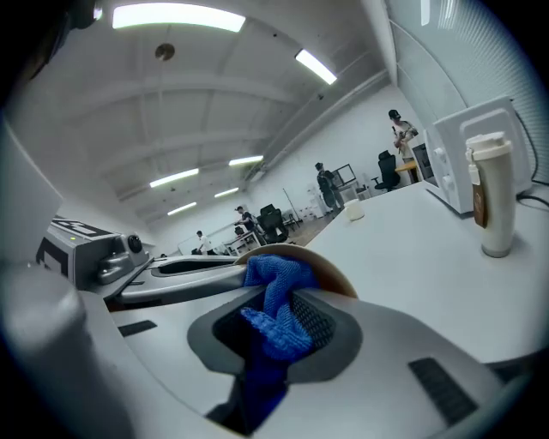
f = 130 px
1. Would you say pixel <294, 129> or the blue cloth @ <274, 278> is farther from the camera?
pixel <294, 129>
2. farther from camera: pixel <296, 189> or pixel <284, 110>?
pixel <296, 189>
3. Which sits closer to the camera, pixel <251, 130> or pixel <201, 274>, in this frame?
pixel <201, 274>
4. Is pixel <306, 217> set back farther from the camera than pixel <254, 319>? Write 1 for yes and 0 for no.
1
